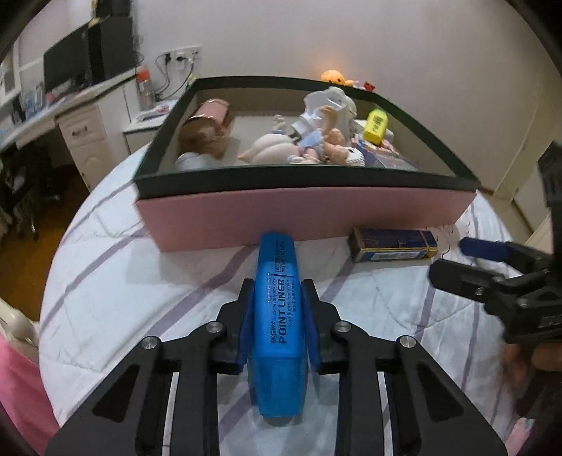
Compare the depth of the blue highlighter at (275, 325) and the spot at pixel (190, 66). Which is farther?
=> The spot at pixel (190, 66) is further away.
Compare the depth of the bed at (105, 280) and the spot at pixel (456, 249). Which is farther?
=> The spot at pixel (456, 249) is further away.
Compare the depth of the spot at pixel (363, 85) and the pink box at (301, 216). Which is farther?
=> The spot at pixel (363, 85) is further away.
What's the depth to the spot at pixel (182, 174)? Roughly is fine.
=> The depth is 9 centimeters.
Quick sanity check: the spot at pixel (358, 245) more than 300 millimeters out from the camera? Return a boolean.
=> false
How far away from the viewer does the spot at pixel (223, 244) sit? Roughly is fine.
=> The depth is 13 centimeters.
